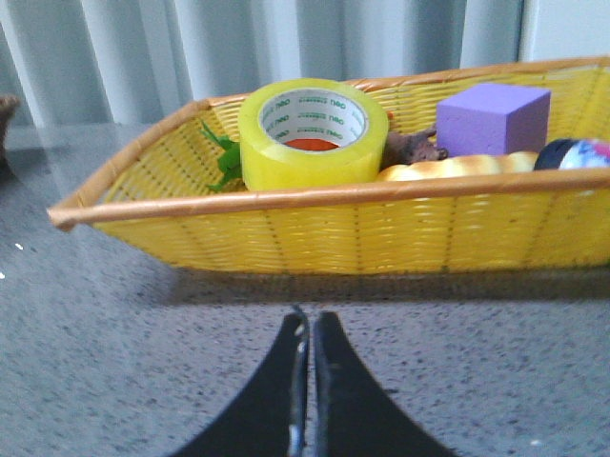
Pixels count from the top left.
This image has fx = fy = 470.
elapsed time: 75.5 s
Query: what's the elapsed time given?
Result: The elapsed time is 75.5 s.
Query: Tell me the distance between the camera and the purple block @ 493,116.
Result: Depth: 35.2 centimetres.
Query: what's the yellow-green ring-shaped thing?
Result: looks like a roll of tape
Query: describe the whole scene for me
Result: A woven container with a light brown rim sits on a grey speckled surface, filled with assorted colourful items. Dark, thin gripper tips reach in from the bottom of the frame, and part of a brown object shows at the left edge.
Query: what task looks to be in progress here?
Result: The gripper seems to be approaching a basket of mixed items, maybe to pick one out, but the exact task isn't clear.
